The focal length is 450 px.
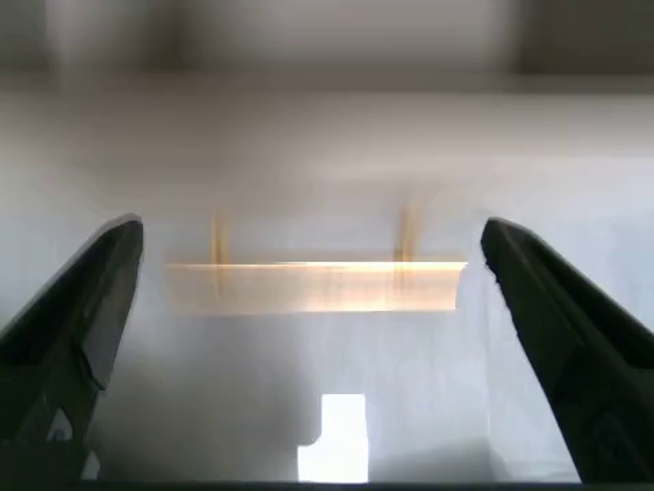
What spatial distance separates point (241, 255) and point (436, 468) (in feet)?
0.61

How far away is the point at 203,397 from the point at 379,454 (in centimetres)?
11.9

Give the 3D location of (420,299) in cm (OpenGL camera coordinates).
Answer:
(5.9, -3.5, -29.7)

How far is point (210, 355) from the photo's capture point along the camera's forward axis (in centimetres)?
28.0

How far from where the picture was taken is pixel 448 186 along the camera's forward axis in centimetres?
30.0

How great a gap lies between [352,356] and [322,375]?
0.02 metres

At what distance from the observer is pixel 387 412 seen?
29.3 centimetres

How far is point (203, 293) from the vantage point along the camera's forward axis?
0.28 metres

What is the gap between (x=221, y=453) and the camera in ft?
0.92

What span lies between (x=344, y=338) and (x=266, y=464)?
9.5 cm

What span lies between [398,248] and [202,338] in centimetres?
13.9

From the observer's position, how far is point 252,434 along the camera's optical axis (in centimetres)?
28.3

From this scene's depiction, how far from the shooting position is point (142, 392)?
0.28 m

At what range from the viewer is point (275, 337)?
28.6cm

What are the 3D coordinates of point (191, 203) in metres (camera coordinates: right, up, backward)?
(-0.087, 0.026, -0.278)

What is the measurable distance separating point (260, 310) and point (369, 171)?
4.49 inches

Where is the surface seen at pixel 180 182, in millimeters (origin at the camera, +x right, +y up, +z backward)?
(-93, 40, -274)

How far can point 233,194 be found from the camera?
11.10 inches
